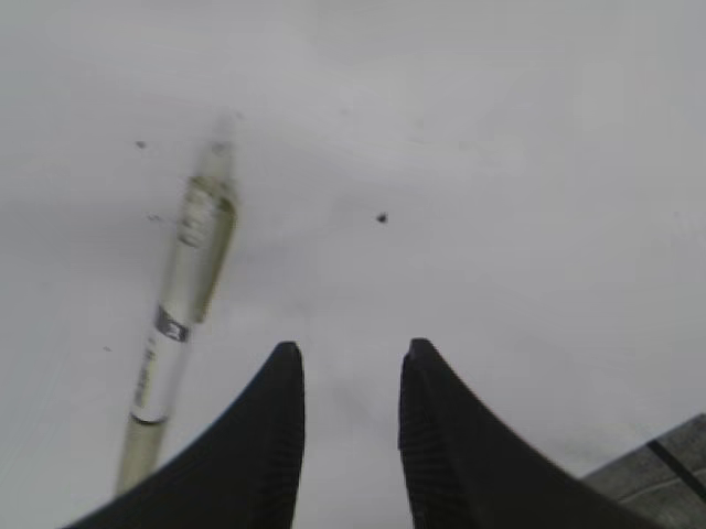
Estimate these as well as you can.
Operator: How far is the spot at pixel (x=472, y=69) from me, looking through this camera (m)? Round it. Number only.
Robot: 0.17
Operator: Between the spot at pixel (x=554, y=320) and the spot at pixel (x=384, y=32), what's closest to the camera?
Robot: spot at pixel (x=384, y=32)
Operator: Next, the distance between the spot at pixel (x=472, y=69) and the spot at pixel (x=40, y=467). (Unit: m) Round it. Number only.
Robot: 0.20
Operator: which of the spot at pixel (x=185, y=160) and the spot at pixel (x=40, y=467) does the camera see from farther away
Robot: spot at pixel (x=40, y=467)
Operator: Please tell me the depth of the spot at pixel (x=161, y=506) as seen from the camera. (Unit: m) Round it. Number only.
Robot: 0.06
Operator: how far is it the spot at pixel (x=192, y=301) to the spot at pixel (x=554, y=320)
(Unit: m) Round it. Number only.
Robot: 0.14
